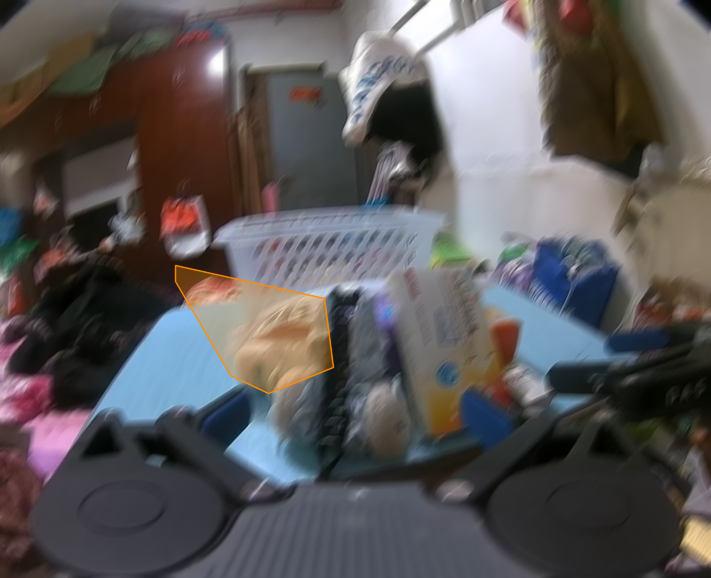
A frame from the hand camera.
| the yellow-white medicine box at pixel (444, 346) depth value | 22.4 cm |
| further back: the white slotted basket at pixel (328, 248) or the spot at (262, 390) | the white slotted basket at pixel (328, 248) |
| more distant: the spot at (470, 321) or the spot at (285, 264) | the spot at (285, 264) |
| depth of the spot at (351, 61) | 228.9 cm |
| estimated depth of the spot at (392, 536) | 4.7 cm |
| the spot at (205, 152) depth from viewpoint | 204.3 cm |
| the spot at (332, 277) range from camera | 38.2 cm |
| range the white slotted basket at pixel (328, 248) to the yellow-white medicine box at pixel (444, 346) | 19.4 cm |
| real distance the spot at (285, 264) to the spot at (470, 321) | 21.7 cm |
